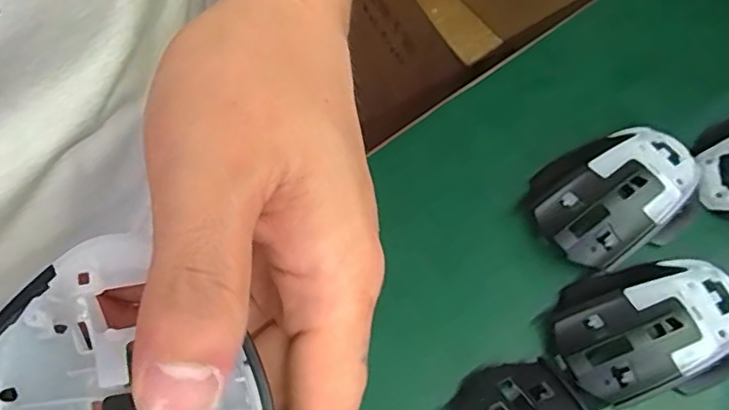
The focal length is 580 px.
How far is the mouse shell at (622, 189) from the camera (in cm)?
35.0
